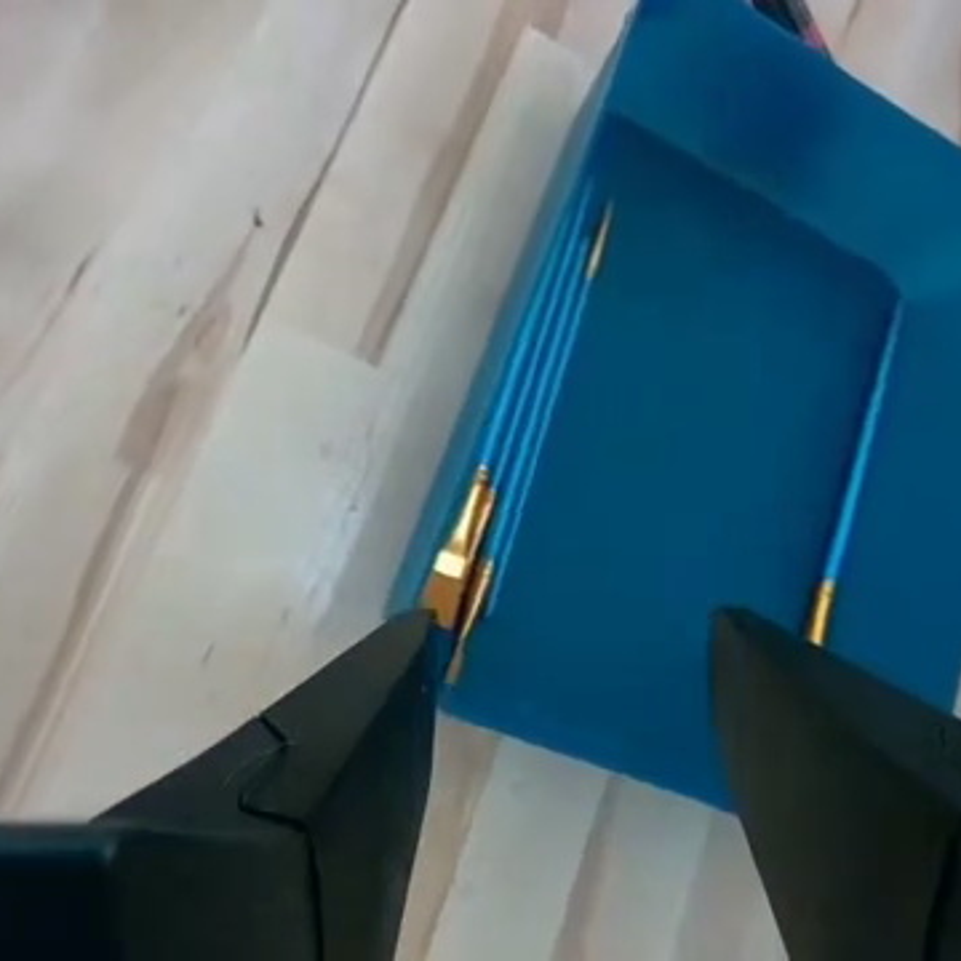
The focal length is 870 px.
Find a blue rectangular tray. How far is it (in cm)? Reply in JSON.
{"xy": [810, 217], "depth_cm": 36.8}
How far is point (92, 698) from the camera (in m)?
0.26
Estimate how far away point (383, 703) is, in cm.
7.7
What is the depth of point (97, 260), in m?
0.28
